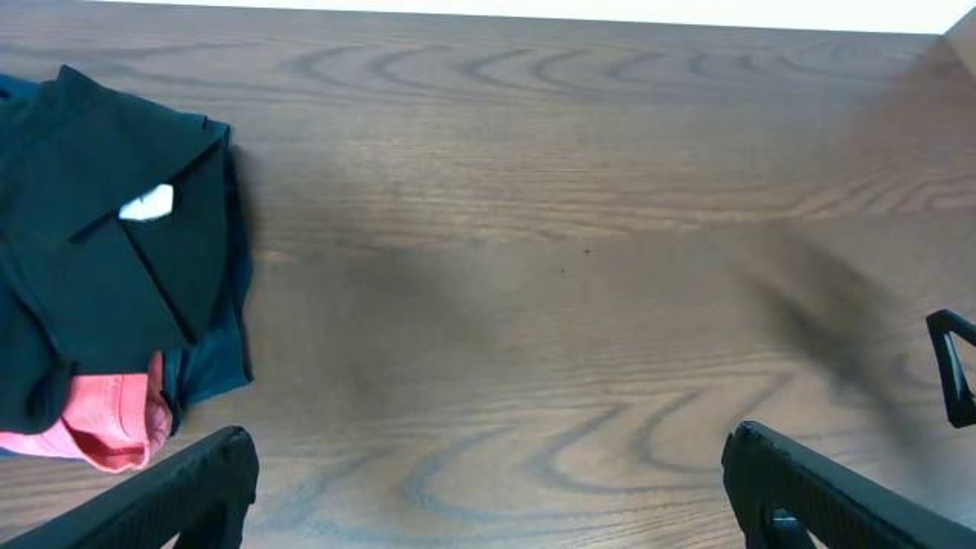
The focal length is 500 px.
the navy-blue garment near (221, 359) horizontal offset from tool tip: 214 millimeters left
the navy-blue garment near (221, 359) forward separation from the fingertips along the gripper's axis: 251 millimeters
